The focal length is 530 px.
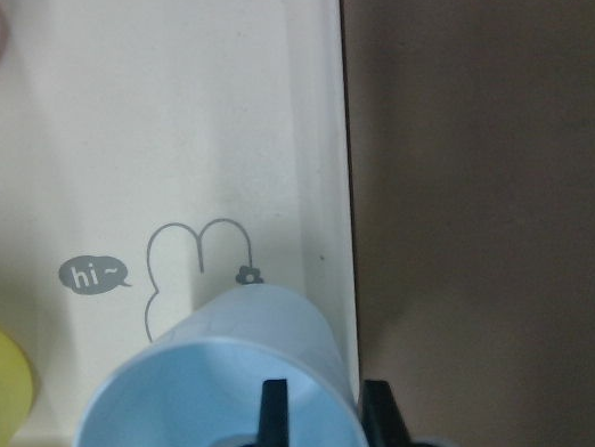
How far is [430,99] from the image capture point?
19.4 cm

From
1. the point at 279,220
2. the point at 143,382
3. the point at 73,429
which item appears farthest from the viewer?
the point at 73,429

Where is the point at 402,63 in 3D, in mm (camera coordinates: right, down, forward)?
(38, -58, 192)

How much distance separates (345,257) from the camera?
201 mm

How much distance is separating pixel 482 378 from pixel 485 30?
0.133 metres

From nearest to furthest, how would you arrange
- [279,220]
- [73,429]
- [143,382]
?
[143,382] < [279,220] < [73,429]

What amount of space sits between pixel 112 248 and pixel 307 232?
78 millimetres

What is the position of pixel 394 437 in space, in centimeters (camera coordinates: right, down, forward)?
(2.2, 4.9, 12.2)

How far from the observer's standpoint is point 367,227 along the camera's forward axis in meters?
0.205

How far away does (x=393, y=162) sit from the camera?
7.85 inches

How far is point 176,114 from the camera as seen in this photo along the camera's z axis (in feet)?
0.654

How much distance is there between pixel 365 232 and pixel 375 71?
0.197 feet

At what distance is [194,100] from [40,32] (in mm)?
63

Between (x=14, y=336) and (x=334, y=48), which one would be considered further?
(x=14, y=336)

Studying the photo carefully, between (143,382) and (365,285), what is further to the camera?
(365,285)

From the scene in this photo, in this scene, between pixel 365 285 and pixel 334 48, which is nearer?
pixel 334 48

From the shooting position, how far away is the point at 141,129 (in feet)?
0.660

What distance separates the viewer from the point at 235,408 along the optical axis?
20.7 centimetres

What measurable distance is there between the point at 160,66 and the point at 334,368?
12.5cm

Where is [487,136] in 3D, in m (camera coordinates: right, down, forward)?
(0.070, -0.032, 0.195)

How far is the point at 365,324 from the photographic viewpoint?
8.34 inches

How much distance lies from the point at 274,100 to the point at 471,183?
0.080 m

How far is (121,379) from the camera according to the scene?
0.169 m
